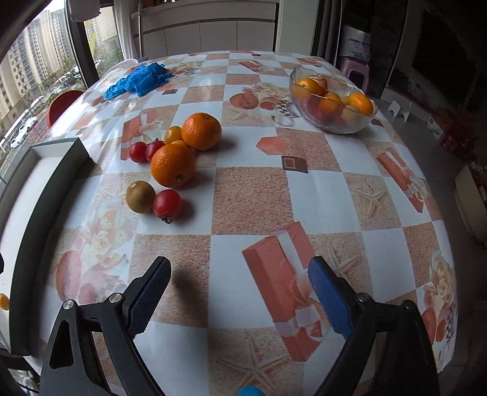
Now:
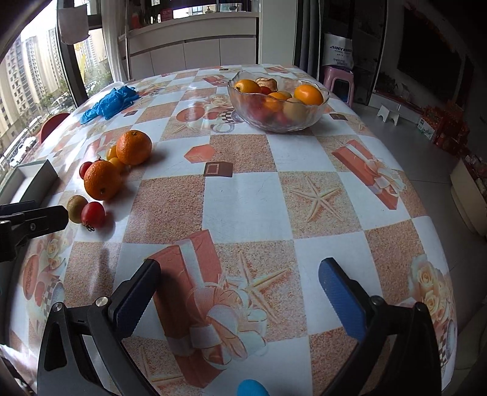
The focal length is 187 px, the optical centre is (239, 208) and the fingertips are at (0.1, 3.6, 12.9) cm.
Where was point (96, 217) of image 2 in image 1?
[176, 207]
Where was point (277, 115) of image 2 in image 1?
[335, 118]
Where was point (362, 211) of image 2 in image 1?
[401, 211]
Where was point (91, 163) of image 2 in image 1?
[149, 145]
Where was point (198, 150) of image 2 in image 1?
[268, 141]
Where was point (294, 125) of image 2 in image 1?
[348, 129]
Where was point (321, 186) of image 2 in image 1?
[374, 188]
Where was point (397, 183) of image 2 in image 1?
[422, 190]
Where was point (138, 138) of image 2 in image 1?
[212, 122]
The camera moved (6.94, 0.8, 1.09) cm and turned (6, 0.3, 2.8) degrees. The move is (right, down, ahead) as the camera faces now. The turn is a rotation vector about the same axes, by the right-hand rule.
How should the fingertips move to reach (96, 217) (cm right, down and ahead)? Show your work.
Same point in image 1: (176, 207)
Lens distortion: too large to triangulate
Depth by eye ≈ 11.9 cm
Right of the camera ≈ -11.6 cm
Down from the camera ≈ 0.7 cm
Offset = (right, down, depth) - fingertips = (-11.6, 0.7, 11.9) - (0.1, 3.6, 12.9) = (-11.7, -2.9, -1.0) cm
Between the fingers? no
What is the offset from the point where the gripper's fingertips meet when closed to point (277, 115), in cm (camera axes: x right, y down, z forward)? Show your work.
Same point in image 1: (335, 118)
Lens distortion: too large to triangulate
Depth by eye ≈ 17.3 cm
Right of the camera ≈ 3.9 cm
Down from the camera ≈ -9.4 cm
Offset = (right, down, depth) - fingertips = (3.9, -9.4, 17.3) - (0.1, 3.6, 12.9) = (3.8, -13.0, 4.4) cm
Between the fingers? no
